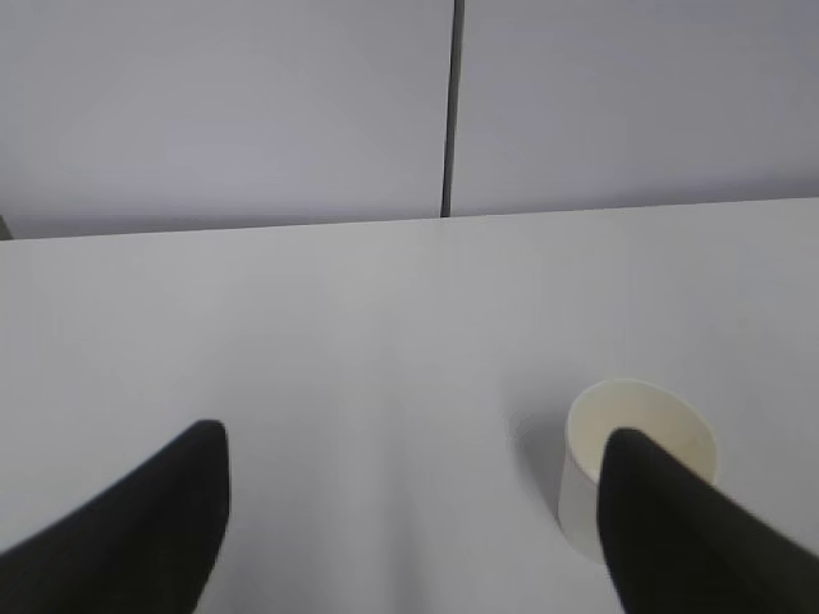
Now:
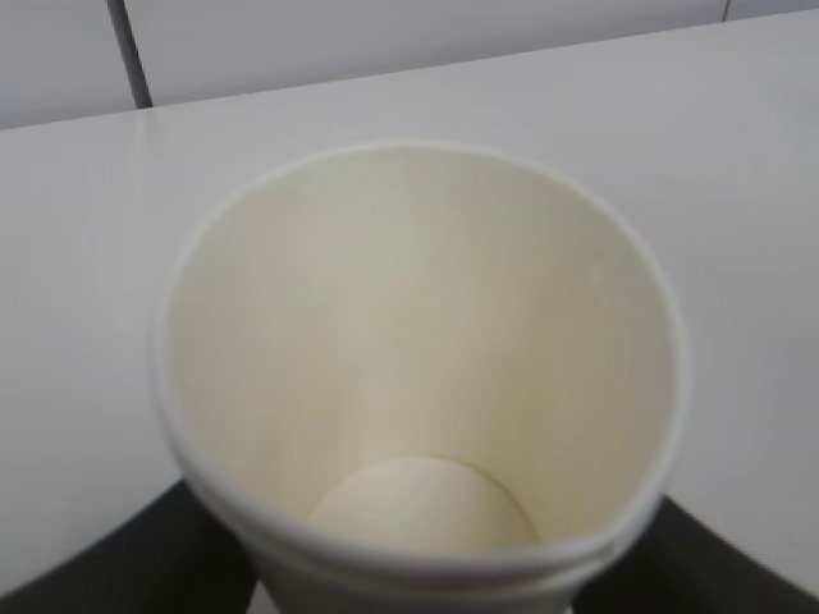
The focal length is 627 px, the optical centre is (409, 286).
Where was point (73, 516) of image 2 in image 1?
[465, 461]
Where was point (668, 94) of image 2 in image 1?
[777, 263]
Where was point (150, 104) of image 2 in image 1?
[449, 213]
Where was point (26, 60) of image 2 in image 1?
[392, 189]
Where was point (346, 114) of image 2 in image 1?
[565, 244]
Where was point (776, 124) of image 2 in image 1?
out of view
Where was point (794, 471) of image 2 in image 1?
[762, 512]
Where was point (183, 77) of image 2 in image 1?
[470, 202]
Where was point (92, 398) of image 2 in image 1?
[461, 411]
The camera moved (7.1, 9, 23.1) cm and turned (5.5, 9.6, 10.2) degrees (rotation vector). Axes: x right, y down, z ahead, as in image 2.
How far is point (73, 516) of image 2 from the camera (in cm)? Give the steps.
Match in image 1: (465, 461)
Lens distortion: small
Corrected for the turn = (465, 461) rotated by (-5.5, -9.6, -10.2) degrees = (397, 523)
Disparity in x = 397 - 73 = 324 px
Pixels from centre = 397 - 409 = -12 px
Depth = (focal length × move right - pixels from centre × move ahead) / disparity = (627 × 7.1 - (-12) × 23.1) / 324 = (4451.7 - (-277.2)) / 324 = 4728.9 / 324 = 14.6 cm
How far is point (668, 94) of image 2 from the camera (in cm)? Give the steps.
Match in image 1: (777, 263)
Lens distortion: small
Corrected for the turn = (777, 263) rotated by (-5.5, -9.6, -10.2) degrees = (643, 272)
Disparity in y = 272 - 94 = 178 px
Pixels from centre = 272 - 286 = -14 px
Depth = (focal length × move down - pixels from centre × move ahead) / disparity = (627 × 9 - (-14) × 23.1) / 178 = (5643 - (-323.4)) / 178 = 5966.4 / 178 = 33.5 cm
